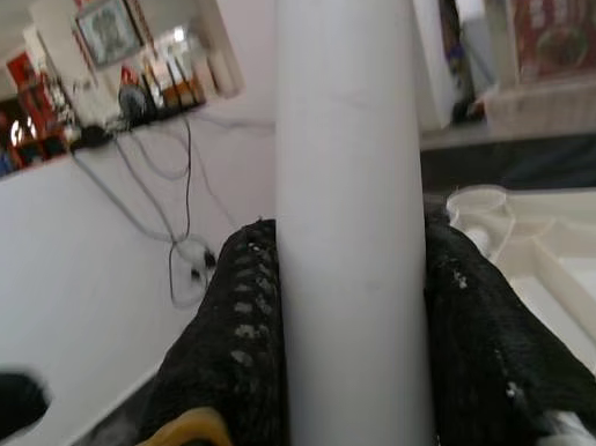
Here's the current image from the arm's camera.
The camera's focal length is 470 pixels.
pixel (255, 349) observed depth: 6 cm
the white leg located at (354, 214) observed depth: 8 cm
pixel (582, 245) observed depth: 33 cm
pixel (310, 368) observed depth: 8 cm
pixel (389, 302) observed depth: 7 cm
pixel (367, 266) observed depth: 8 cm
